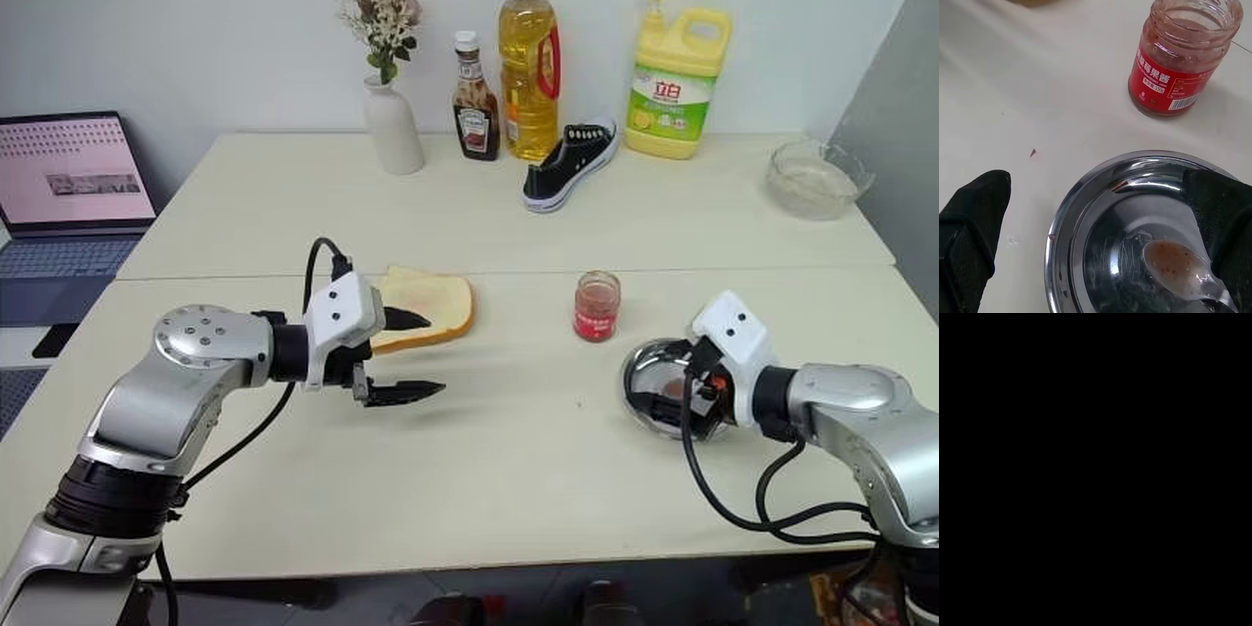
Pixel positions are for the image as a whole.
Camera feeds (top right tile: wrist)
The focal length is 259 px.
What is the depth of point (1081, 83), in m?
0.233
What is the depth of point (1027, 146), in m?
0.202
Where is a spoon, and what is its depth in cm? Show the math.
Position in the image: (1177, 264)
Edge pixels: (1177, 295), (1205, 263)
Span in pixels = sqrt((1205 - 1177)**2 + (295 - 263)**2) = 43 px
Physical span ~ 2.7 cm
Distance = focal length * physical span / span in pixels = 259 * 2.7 / 43 = 16.3 cm
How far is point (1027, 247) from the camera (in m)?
0.170
